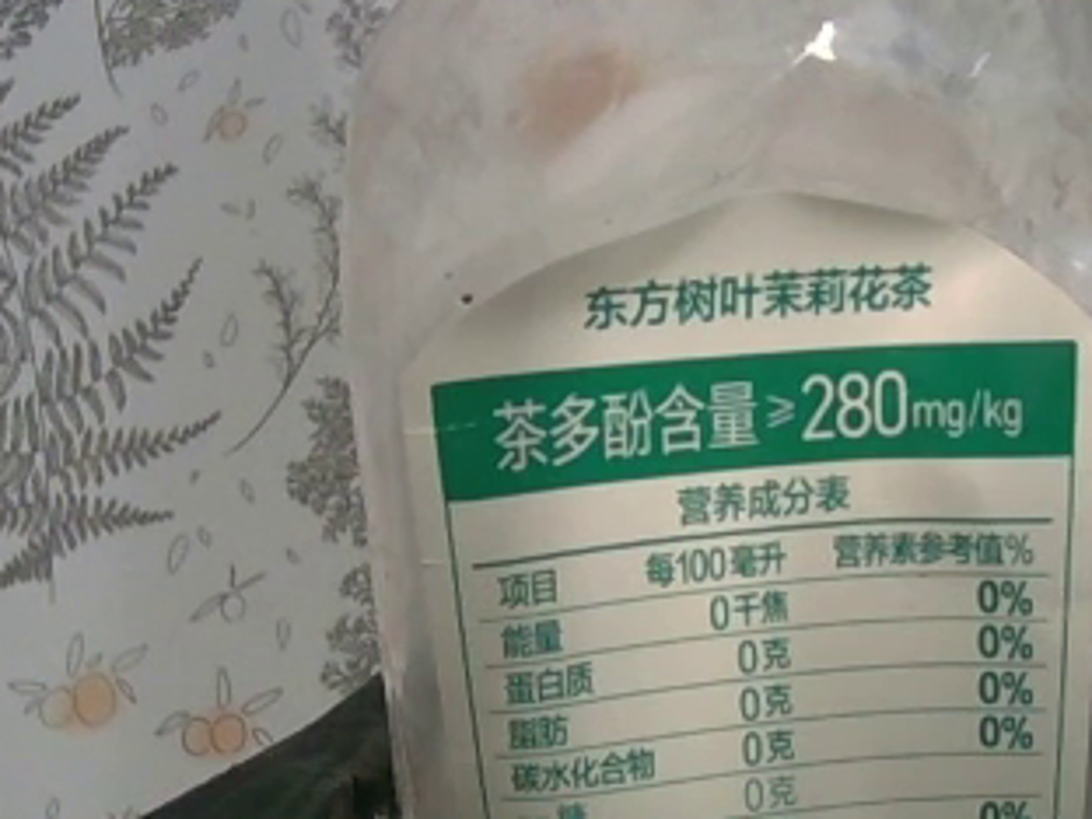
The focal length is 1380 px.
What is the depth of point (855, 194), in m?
0.081
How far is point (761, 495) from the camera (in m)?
0.085
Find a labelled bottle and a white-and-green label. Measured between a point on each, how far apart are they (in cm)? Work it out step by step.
Labelled bottle: at (792, 232), depth ~ 8.1 cm
White-and-green label: at (761, 460), depth ~ 8.4 cm
Offset across the image ~ 1.3 cm
Depth offset = 8.4 - 8.1 = 0.3 cm
Distance = sqrt(offset across the image**2 + depth offset**2) = sqrt(1.3**2 + 0.3**2) = 1.3 cm
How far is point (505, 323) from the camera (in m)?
0.080
